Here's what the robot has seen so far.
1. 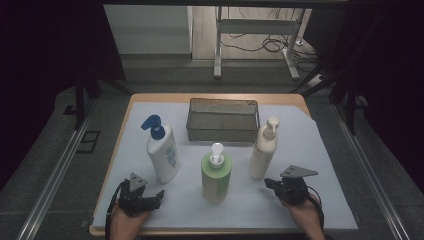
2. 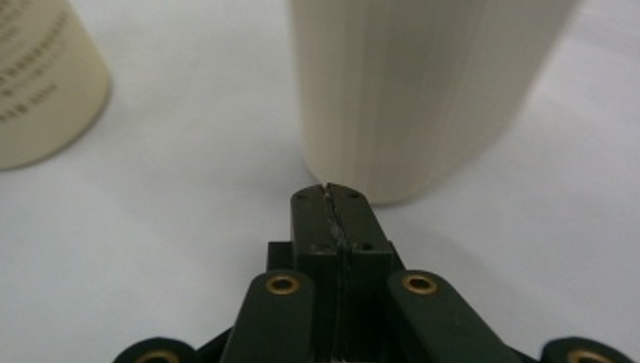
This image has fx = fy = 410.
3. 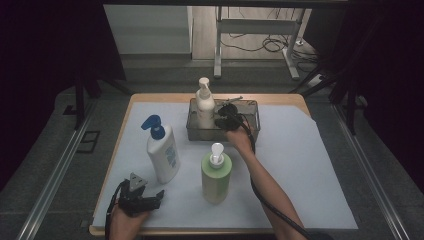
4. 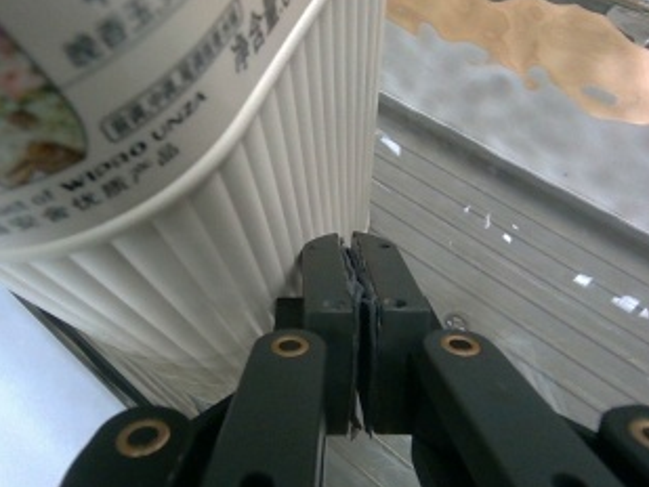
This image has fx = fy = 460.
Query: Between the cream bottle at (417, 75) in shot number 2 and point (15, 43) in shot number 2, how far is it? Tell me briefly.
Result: Roughly 5.2 inches in a straight line.
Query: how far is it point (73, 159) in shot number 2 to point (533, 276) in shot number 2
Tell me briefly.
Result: Estimated: 7.0 inches.
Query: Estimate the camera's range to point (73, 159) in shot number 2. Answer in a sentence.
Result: I'd estimate 6.4 inches.
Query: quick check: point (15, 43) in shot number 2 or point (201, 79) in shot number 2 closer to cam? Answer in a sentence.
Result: Point (15, 43) in shot number 2 is closer.
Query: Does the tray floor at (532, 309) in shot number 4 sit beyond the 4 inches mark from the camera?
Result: yes
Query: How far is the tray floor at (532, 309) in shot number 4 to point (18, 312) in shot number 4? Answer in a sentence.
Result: I'd say 7.5 inches.
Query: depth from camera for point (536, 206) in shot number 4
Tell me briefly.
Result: Close to 7.1 inches.
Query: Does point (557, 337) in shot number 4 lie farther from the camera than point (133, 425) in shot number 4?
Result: yes
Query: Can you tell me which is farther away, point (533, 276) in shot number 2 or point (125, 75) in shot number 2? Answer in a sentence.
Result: Point (125, 75) in shot number 2 is farther.
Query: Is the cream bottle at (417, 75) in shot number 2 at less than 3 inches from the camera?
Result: no
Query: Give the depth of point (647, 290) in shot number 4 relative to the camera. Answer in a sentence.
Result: Its depth is about 6.5 inches.
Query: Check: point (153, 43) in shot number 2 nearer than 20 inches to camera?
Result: yes
